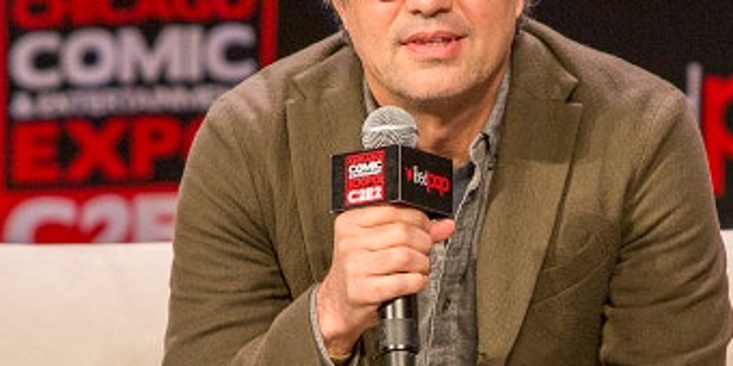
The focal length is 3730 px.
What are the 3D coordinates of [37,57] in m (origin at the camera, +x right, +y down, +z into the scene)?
(-0.68, -0.26, 7.77)

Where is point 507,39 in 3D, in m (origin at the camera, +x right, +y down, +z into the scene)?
(0.19, -0.19, 4.88)

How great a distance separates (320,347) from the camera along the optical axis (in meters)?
4.37

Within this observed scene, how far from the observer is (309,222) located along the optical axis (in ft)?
16.0

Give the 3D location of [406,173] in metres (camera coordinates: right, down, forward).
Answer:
(0.04, -0.01, 3.85)

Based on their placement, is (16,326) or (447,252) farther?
(16,326)

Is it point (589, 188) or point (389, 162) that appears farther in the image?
point (589, 188)

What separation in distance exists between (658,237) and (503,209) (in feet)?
0.69

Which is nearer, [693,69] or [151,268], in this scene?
[151,268]

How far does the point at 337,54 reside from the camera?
5.22m

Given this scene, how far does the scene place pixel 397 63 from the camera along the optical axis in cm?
474

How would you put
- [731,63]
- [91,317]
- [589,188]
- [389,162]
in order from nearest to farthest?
[389,162]
[589,188]
[91,317]
[731,63]

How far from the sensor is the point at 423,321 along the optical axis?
488 cm

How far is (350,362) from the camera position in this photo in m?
4.45

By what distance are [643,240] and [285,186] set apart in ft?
1.57

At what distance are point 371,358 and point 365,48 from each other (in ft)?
1.48

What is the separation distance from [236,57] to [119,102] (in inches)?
10.4

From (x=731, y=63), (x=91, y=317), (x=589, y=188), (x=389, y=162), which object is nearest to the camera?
(x=389, y=162)

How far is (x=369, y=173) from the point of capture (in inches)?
153

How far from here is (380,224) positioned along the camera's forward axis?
12.8ft

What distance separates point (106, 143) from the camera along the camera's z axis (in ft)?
25.3

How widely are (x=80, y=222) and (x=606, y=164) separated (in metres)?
2.92

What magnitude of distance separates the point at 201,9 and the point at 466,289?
9.36ft
